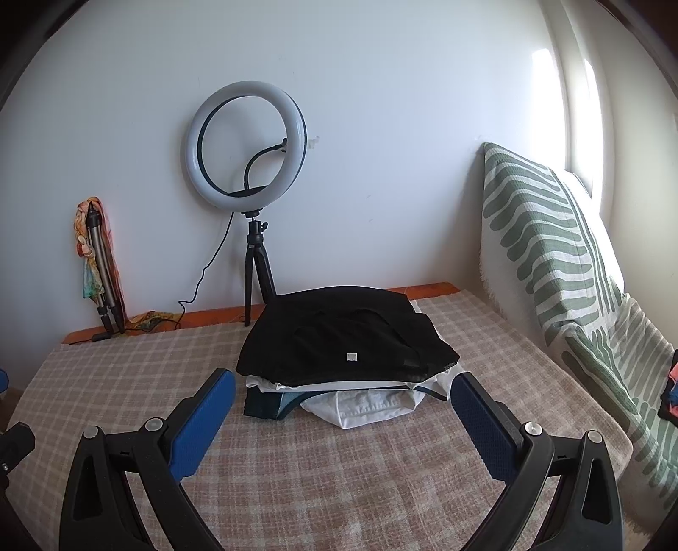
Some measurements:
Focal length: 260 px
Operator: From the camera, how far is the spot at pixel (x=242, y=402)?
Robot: Around 13.0in.
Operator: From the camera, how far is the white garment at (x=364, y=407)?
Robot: Around 12.2in.
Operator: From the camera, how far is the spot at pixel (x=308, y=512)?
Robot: Around 7.7in.
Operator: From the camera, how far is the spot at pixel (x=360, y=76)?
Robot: Around 16.2in.
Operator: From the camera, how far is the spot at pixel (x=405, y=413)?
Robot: Around 12.2in.
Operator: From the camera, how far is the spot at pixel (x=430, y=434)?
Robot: Around 10.9in.
